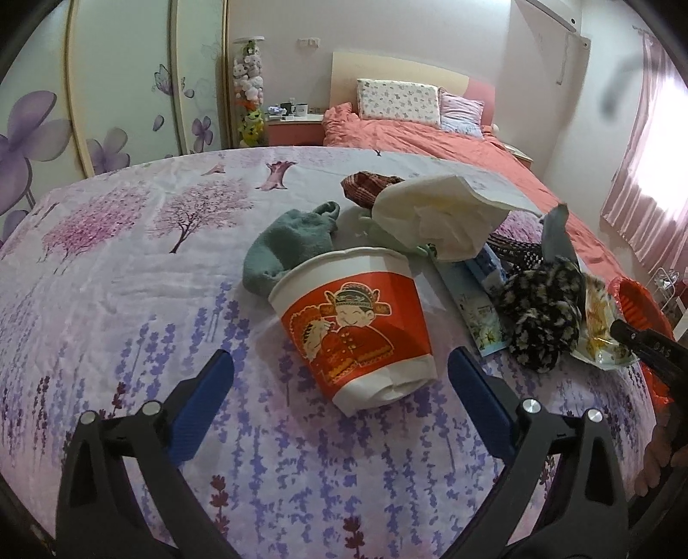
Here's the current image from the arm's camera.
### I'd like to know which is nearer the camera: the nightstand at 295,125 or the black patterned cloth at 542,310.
The black patterned cloth.

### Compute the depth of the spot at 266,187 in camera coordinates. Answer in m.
0.296m.

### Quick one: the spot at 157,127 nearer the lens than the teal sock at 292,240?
No.

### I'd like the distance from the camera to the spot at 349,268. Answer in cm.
14.5cm.

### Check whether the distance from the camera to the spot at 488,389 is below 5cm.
No.

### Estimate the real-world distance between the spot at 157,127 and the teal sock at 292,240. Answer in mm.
1389mm.

